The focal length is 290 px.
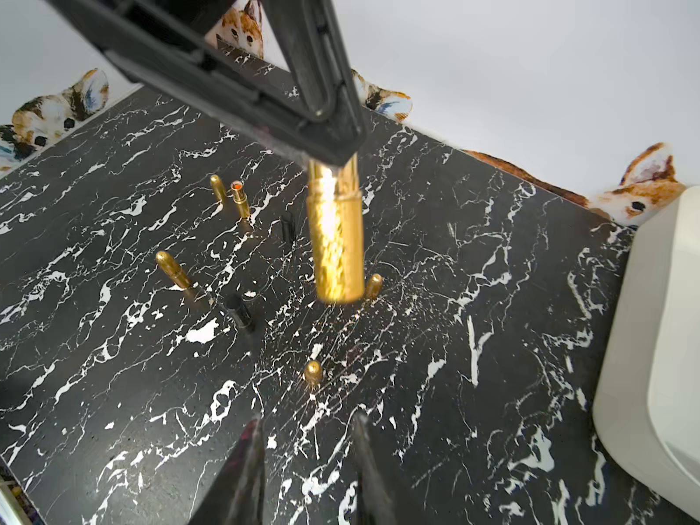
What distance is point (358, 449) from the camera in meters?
0.085

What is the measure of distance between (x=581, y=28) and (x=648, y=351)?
1.153 feet

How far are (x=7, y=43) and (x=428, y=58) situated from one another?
695mm

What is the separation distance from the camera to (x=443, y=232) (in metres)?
0.460

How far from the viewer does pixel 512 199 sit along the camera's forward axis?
1.650 ft

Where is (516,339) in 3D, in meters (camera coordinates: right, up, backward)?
(0.202, -0.089, -0.395)

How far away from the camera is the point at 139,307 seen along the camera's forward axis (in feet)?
1.157

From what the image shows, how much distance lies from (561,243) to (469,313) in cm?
18.5

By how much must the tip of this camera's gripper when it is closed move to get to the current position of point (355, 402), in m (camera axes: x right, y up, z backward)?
(0.016, -0.097, -0.242)

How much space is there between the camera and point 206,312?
36.2 cm

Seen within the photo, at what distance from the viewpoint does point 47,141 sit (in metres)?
0.516

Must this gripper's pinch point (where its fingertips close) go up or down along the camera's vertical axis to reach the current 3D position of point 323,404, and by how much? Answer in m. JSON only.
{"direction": "down", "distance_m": 0.098}

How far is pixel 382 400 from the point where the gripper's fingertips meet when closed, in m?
0.268

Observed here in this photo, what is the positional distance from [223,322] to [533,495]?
376 millimetres

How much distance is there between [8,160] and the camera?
47.6 cm

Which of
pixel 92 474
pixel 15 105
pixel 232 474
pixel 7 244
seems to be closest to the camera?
pixel 232 474

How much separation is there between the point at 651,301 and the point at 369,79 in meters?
0.508

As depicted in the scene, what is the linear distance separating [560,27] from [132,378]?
65.8 centimetres

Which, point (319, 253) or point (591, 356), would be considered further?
point (591, 356)

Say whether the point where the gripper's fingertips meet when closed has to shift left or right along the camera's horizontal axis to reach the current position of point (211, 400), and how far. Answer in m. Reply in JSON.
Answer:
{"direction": "left", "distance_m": 0.147}

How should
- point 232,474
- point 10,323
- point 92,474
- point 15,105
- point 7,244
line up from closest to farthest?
point 232,474 → point 92,474 → point 10,323 → point 7,244 → point 15,105

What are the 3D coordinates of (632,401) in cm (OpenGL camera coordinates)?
(26.0, -12.1, -31.1)

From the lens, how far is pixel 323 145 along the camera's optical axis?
8.2cm

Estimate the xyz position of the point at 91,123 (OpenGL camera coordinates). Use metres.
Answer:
(-0.491, 0.247, -0.498)

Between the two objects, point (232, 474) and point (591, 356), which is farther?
point (591, 356)

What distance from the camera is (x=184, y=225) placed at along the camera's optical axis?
418 mm

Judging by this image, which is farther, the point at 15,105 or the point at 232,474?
the point at 15,105
